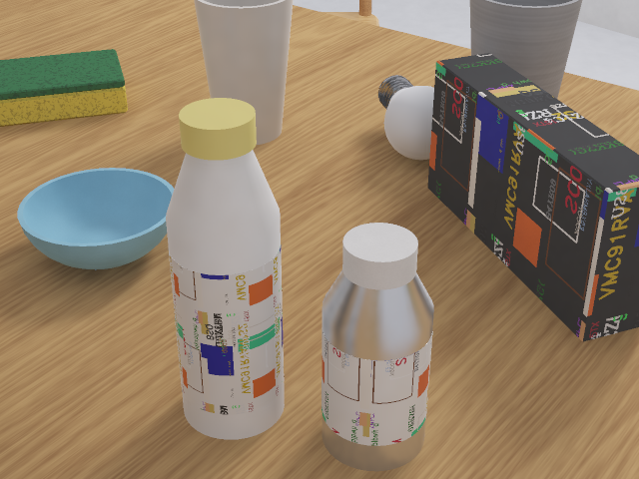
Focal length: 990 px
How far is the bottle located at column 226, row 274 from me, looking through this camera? 0.401 m.
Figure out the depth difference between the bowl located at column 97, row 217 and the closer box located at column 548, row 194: 0.092 m.
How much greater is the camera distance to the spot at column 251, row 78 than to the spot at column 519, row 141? 0.141 m.
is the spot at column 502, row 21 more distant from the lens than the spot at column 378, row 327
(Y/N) Y.
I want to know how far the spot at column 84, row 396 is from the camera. 0.473 m.
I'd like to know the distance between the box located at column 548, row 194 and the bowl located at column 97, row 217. 0.269 m.
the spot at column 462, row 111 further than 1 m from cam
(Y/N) N.
